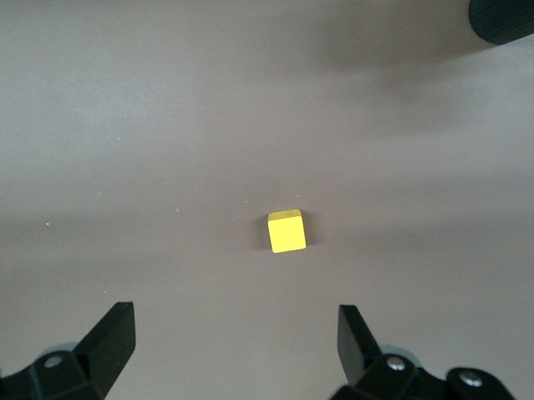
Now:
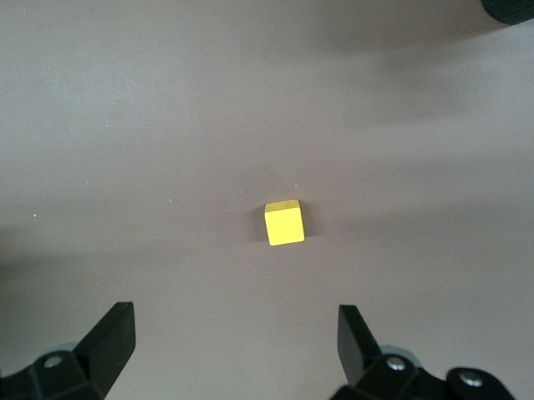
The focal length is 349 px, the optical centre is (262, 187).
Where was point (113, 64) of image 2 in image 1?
[126, 81]
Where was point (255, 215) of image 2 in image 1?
[258, 224]
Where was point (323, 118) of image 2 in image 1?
[323, 132]
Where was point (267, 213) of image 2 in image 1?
[270, 222]
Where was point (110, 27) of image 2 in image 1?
[124, 47]
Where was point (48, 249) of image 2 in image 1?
[59, 257]
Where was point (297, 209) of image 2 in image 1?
[299, 218]
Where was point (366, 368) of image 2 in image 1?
on the gripper
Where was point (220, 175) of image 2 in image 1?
[225, 185]
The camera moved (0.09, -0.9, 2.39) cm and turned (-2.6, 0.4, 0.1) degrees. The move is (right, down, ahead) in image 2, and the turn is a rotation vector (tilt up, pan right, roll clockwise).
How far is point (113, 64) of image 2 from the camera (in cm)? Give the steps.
Same point in image 1: (126, 81)
Lens distortion: small
With the camera's turn undone = (126, 81) rotated by (2.6, -0.4, -0.1) degrees = (121, 63)
Parallax in x = 121 - 113 = 8 px, too small to triangulate
Estimated depth ~ 48.8 cm
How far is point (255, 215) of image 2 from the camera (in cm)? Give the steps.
Same point in image 1: (258, 224)
Lens distortion: small
With the camera's turn undone = (258, 224) rotated by (2.6, -0.4, -0.1) degrees = (256, 208)
Parallax in y = 208 - 215 = -7 px, too small to triangulate
Estimated depth ~ 52.6 cm
